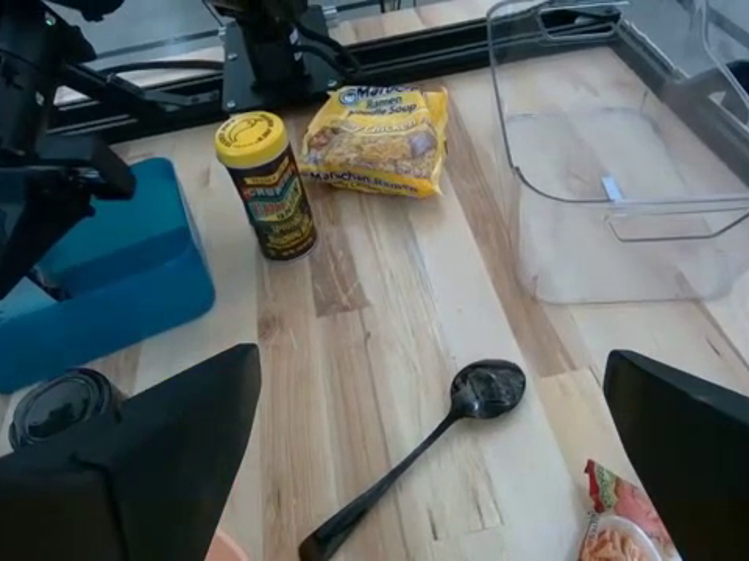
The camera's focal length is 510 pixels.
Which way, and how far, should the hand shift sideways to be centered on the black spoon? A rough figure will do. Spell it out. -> right by fifty-two millimetres
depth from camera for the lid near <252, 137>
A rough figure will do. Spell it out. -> three hundred thirty-seven millimetres
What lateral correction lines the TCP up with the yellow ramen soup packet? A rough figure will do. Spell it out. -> left by twenty-four millimetres
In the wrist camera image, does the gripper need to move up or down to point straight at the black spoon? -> down
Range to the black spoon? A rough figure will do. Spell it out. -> three hundred seventeen millimetres
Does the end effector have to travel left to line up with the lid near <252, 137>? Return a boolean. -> true
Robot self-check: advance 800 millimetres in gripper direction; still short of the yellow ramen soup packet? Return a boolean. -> false
